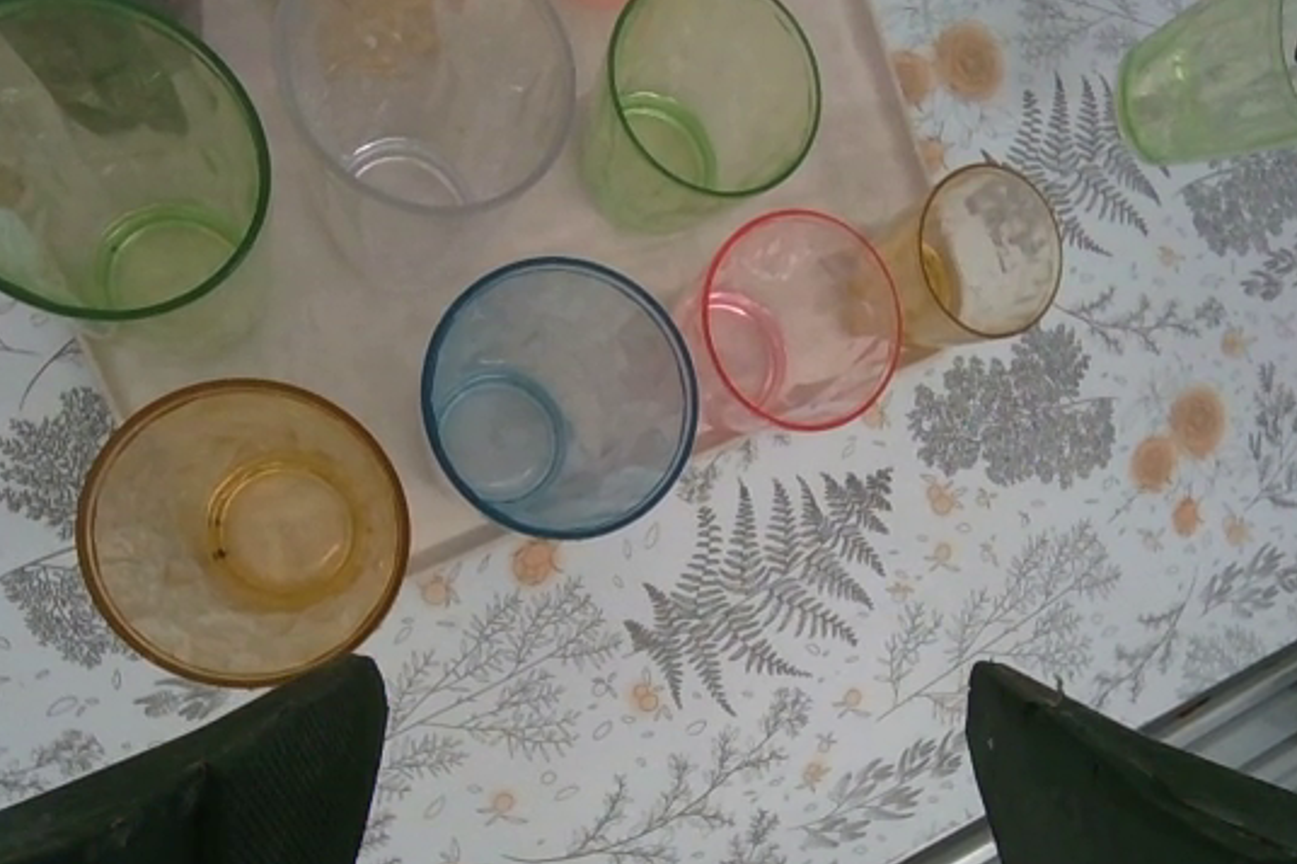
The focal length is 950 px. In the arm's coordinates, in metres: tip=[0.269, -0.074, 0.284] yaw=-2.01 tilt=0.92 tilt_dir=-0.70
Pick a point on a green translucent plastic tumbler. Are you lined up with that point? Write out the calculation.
Green translucent plastic tumbler: at (1213, 85)
Spot straight below the gripper: (480, 605)
Gap right in the picture ≈ 0.283 m
Gap up in the picture ≈ 0.212 m
Picture right, in the arm's axes = (cos(yaw), sin(yaw)) = (cos(-2.01), sin(-2.01)) = (-0.425, -0.905)
Picture up, in the arm's axes = (-sin(yaw), cos(yaw)) = (0.905, -0.425)
Move = gap right · picture right + gap up · picture up = 0.283 · (-0.425, -0.905) + 0.212 · (0.905, -0.425) = (0.072, -0.346) m
Target = tip + move = (0.269, -0.074) + (0.072, -0.346) = (0.341, -0.420) m
Distance to move = √(0.072² + (-0.346)²) = 0.353 m
Lined up (within 0.02 m)? 0.353 ≥ 0.02, so no
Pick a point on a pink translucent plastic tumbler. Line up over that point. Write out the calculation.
Pink translucent plastic tumbler: at (794, 325)
Spot straight below the gripper: (480, 605)
Gap right in the picture ≈ 0.135 m
Gap up in the picture ≈ 0.124 m
Picture right, in the arm's axes = (cos(yaw), sin(yaw)) = (cos(-2.01), sin(-2.01)) = (-0.425, -0.905)
Picture up, in the arm's axes = (-sin(yaw), cos(yaw)) = (0.905, -0.425)
Move = gap right · picture right + gap up · picture up = 0.135 · (-0.425, -0.905) + 0.124 · (0.905, -0.425) = (0.055, -0.175) m
Target = tip + move = (0.269, -0.074) + (0.055, -0.175) = (0.324, -0.249) m
Distance to move = √(0.055² + (-0.175)²) = 0.183 m
Lined up before the move (within 0.02 m)? 0.183 ≥ 0.02, so no
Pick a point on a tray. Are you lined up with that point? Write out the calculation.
Tray: at (337, 337)
Spot straight below the gripper: (480, 605)
Gap right in the picture ≈ -0.060 m
Gap up in the picture ≈ 0.111 m
Picture right, in the arm's axes = (cos(yaw), sin(yaw)) = (cos(-2.01), sin(-2.01)) = (-0.425, -0.905)
Picture up, in the arm's axes = (-sin(yaw), cos(yaw)) = (0.905, -0.425)
Move = gap right · picture right + gap up · picture up = -0.060 · (-0.425, -0.905) + 0.111 · (0.905, -0.425) = (0.126, 0.007) m
Target = tip + move = (0.269, -0.074) + (0.126, 0.007) = (0.395, -0.067) m
Distance to move = √(0.126² + 0.007²) = 0.126 m
Lined up (within 0.02 m)? 0.126 ≥ 0.02, so no
